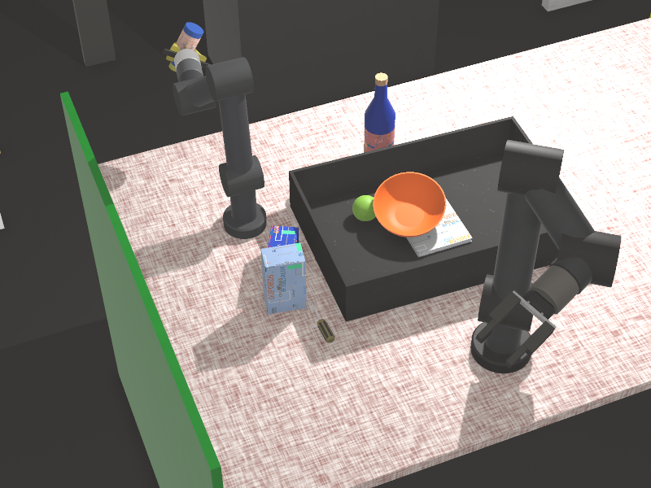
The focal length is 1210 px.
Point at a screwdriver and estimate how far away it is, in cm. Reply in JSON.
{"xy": [324, 328], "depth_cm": 271.9}
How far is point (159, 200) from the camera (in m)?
3.04
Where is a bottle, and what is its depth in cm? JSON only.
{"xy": [379, 118], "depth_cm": 294.5}
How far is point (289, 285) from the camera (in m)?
2.72
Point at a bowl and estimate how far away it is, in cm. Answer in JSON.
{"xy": [409, 204], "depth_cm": 296.7}
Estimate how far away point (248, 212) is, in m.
2.90
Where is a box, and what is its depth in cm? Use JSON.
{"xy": [284, 278], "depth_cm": 269.8}
